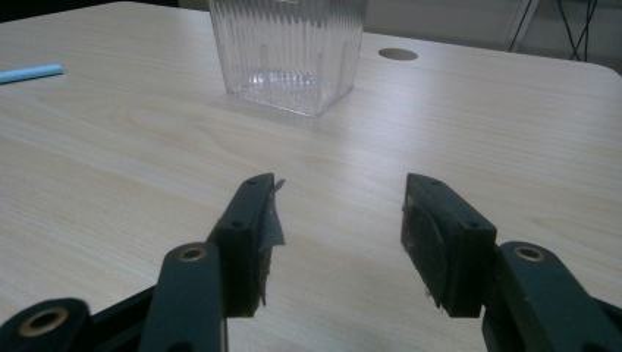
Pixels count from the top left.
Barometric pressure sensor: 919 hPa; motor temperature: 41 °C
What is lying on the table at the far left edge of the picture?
A light blue stick

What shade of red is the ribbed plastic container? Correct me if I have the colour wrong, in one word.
Clear

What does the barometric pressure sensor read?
The barometric pressure sensor reads 919 hPa.

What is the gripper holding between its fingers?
The gripper isn't holding anything; its fingers are open with nothing between them.

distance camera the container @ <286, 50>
approx. 0.237 m

